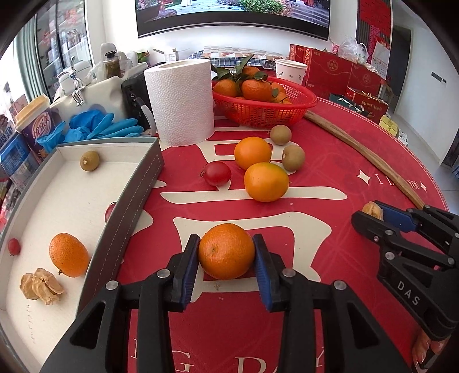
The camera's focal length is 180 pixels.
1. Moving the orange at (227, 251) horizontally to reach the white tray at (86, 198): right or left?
Left.
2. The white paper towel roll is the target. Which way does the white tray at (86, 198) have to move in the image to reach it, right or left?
Right.
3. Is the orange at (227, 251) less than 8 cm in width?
Yep.
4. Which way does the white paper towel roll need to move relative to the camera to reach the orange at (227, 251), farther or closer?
Closer.
